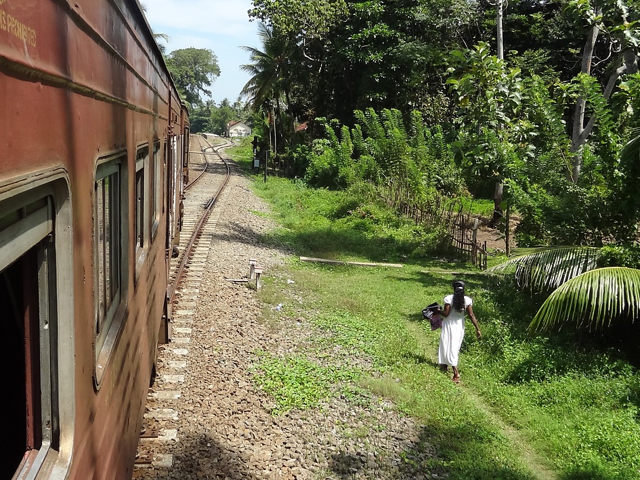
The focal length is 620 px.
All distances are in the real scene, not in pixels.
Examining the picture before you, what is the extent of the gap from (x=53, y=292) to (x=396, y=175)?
1643 cm

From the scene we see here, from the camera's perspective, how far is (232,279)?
1017cm

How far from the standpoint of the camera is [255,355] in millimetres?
7034

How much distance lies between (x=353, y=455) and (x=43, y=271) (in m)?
3.87

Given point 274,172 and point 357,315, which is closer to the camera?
point 357,315

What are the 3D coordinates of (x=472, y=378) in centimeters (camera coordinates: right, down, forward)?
(176, 161, 715)

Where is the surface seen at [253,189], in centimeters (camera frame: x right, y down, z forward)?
(-264, -201, 2462)

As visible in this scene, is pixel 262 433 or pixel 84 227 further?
pixel 262 433

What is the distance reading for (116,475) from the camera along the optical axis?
318cm

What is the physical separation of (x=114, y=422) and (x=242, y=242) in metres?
10.2

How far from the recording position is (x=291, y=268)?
11.5 meters

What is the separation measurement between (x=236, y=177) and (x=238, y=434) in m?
23.2

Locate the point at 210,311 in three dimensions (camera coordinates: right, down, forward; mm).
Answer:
(-1496, 970, 8401)

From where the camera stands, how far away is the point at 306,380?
6468 mm

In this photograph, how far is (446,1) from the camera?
2096cm

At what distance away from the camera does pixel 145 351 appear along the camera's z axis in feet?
16.0

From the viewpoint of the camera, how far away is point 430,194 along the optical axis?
15578mm

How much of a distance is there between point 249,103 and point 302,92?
4851mm

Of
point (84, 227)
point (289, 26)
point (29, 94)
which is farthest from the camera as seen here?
point (289, 26)

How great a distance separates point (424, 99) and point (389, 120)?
6190 millimetres

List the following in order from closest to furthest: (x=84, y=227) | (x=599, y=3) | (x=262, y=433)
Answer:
(x=84, y=227)
(x=262, y=433)
(x=599, y=3)

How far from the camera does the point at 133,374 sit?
13.1 feet

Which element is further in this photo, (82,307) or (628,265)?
(628,265)
